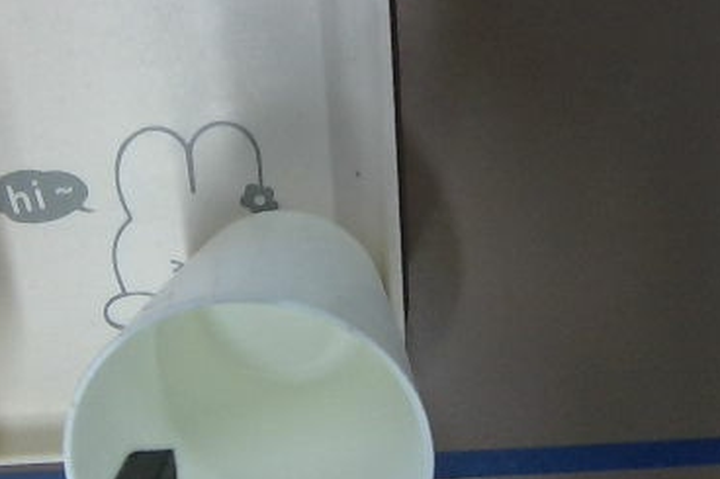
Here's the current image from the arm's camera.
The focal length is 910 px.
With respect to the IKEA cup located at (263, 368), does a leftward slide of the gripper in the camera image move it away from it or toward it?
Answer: toward it
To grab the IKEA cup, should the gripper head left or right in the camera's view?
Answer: left
